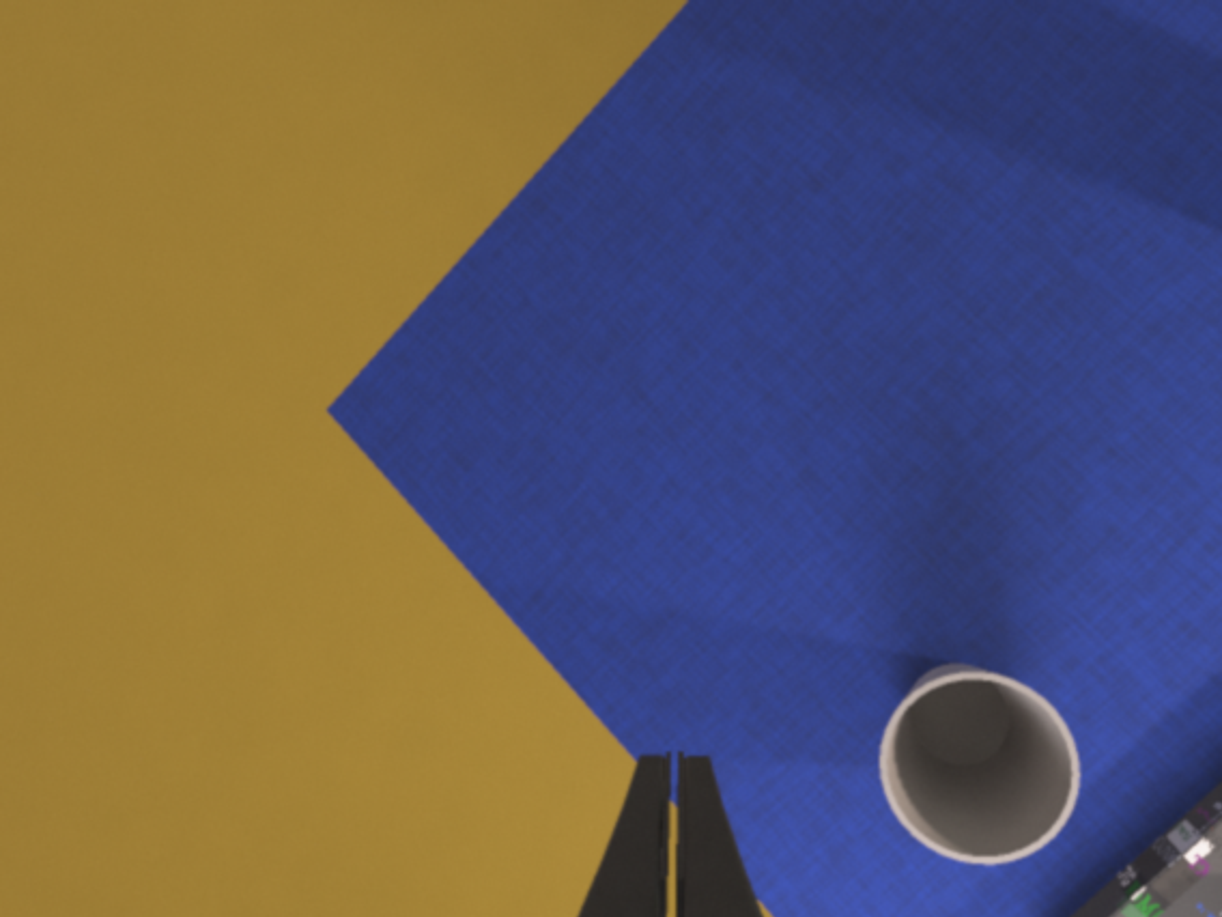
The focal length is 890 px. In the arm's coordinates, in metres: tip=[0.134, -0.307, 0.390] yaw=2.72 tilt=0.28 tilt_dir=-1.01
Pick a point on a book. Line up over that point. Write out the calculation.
Book: pixel (1199, 879)
Going straight down, the gripper lands at: (828, 606)
Gap right in the image ≈ 0.191 m
Gap up in the image ≈ -0.127 m
Image right, in the arm's axes = (cos(yaw), sin(yaw)) = (cos(2.72), sin(2.72)) = (-0.912, 0.409)
Image up, in the arm's axes = (-sin(yaw), cos(yaw)) = (-0.409, -0.912)
Move = gap right × image right + gap up × image up = 0.191 × (-0.912, 0.409) + (-0.127) × (-0.409, -0.912) = (-0.122, 0.194) m
New position = tip + move = (0.134, -0.307) + (-0.122, 0.194) = (0.012, -0.113) m
Distance to move = √((-0.122)² + 0.194²) = 0.229 m
Lined up before the move (within 0.02 m)? 0.229 ≥ 0.02, so no
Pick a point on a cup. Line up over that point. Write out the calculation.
Cup: pixel (979, 765)
Going straight down, the gripper lands at: (828, 606)
Gap right in the image ≈ 0.086 m
Gap up in the image ≈ -0.084 m
Image right, in the arm's axes = (cos(yaw), sin(yaw)) = (cos(2.72), sin(2.72)) = (-0.912, 0.409)
Image up, in the arm's axes = (-sin(yaw), cos(yaw)) = (-0.409, -0.912)
Move = gap right × image right + gap up × image up = 0.086 × (-0.912, 0.409) + (-0.084) × (-0.409, -0.912) = (-0.044, 0.112) m
New position = tip + move = (0.134, -0.307) + (-0.044, 0.112) = (0.090, -0.195) m
Distance to move = √((-0.044)² + 0.112²) = 0.120 m
Lined up before the move (within 0.02 m)? 0.120 ≥ 0.02, so no
